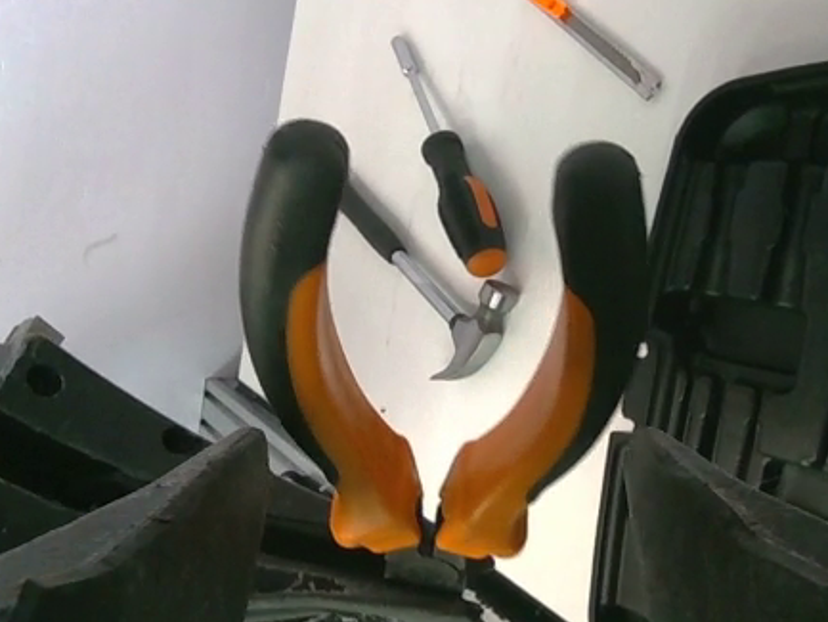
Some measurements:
Along the horizontal axis, is the hammer at (477,332) right of the end effector?
Yep.
If the robot picked up the hammer at (477,332) and carried it over to the long screwdriver at (469,213), would it move up or down in the image?
up
Judging by the photo, are the gripper fingertips left of the long screwdriver at (469,213) or right of it?
left
